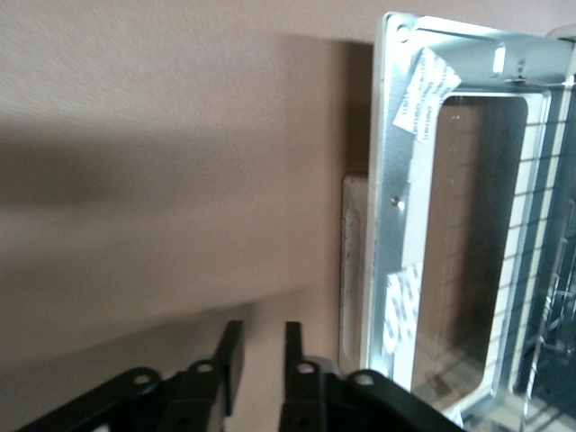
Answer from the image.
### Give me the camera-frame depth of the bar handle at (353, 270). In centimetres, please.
Its depth is about 20.3 cm.

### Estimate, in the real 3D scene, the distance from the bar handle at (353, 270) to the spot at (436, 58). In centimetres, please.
roughly 11.9 cm

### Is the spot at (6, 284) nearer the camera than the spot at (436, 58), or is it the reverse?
The closer one is the spot at (6, 284).

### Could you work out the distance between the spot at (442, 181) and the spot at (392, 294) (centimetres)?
~10.5 cm

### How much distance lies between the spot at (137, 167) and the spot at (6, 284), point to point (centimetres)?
About 6.2 cm apart.

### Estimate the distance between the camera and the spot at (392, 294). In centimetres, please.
About 19.2 cm.

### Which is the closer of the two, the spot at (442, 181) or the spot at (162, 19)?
It's the spot at (162, 19).

